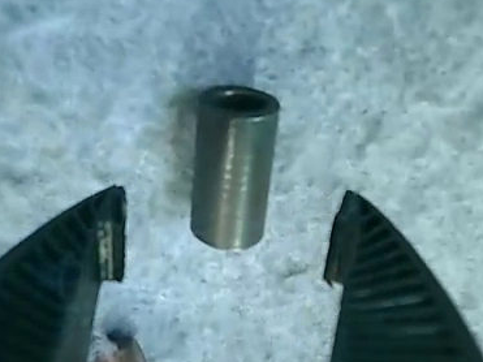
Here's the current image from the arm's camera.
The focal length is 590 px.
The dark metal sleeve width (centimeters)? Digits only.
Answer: 1.7
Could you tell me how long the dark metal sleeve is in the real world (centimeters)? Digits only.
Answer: 3.7
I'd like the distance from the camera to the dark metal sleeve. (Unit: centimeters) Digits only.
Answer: 12.6
